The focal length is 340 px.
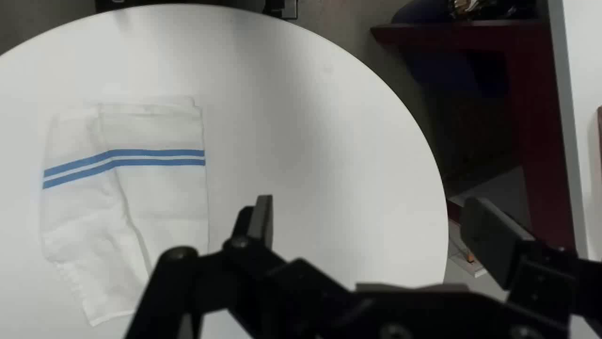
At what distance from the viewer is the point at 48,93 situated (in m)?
0.459

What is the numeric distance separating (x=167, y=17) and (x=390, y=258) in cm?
54.8

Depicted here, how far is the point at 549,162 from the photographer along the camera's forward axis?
895 millimetres

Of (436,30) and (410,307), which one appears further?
(436,30)

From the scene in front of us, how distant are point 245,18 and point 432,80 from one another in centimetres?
96.4

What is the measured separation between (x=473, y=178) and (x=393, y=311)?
1470 millimetres

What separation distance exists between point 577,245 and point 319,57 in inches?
32.89

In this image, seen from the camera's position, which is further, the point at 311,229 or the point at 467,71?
the point at 467,71

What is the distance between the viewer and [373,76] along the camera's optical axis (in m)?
0.552

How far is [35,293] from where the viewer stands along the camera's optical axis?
1.707ft

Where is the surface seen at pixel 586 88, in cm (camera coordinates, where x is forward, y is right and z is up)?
(74.6, 61.7, 17.4)

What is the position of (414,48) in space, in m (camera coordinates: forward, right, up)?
(1.228, 0.405, 0.432)

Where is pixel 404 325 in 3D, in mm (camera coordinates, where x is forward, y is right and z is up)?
(78, 23, -35)

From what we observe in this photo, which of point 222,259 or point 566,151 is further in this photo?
point 566,151

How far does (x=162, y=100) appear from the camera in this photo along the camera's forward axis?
49.2cm

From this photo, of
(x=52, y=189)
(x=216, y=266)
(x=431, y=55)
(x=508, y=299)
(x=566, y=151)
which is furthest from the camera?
(x=431, y=55)

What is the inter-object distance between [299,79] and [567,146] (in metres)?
0.697

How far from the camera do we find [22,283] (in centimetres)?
51.2

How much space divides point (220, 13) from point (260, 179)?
24.9 centimetres

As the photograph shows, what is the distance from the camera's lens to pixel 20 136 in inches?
18.25

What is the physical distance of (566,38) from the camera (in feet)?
2.302

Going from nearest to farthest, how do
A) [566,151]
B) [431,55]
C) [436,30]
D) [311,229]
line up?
[311,229] < [566,151] < [436,30] < [431,55]

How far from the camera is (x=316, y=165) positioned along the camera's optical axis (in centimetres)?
56.9
